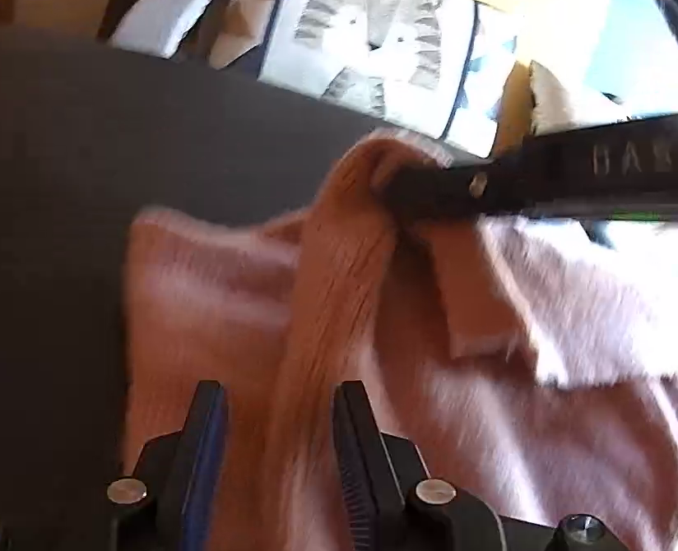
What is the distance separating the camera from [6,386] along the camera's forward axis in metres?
0.137

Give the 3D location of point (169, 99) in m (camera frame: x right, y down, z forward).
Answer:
(-0.108, -0.115, 0.304)

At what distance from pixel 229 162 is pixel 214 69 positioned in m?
0.130

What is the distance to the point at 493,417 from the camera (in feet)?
0.508

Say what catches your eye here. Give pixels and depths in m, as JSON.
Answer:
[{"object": "tiger cushion", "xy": [373, 31], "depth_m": 0.730}, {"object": "pink knit sweater", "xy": [578, 409], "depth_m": 0.172}]

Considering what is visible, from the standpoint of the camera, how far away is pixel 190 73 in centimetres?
34.1

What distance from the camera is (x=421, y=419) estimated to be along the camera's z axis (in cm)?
14.9

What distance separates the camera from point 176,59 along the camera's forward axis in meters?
0.351

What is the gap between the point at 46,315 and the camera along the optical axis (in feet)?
0.532

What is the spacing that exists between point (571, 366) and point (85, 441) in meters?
0.168

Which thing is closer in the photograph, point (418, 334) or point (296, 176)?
point (418, 334)

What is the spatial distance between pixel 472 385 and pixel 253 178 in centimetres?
17.2

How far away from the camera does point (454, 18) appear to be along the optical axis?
0.754 meters

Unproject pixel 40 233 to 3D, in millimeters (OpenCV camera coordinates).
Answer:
(-125, -17, 187)

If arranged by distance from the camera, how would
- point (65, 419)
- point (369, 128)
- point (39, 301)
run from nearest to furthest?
point (65, 419), point (39, 301), point (369, 128)

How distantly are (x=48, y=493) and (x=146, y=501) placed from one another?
7.4cm

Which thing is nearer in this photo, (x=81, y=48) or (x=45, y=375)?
(x=45, y=375)

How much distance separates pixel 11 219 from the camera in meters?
0.185
